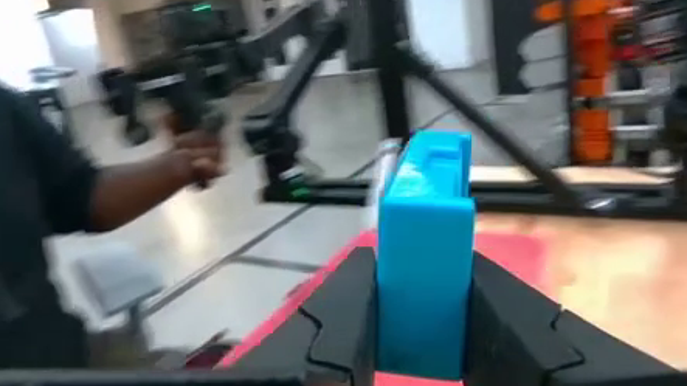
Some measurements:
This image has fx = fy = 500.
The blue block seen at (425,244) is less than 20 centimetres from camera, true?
yep
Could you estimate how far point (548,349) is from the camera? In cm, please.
6 centimetres
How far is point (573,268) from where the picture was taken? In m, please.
0.51 metres
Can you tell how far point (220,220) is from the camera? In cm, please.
332 centimetres
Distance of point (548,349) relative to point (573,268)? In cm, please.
50 centimetres
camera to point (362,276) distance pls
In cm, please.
9 centimetres
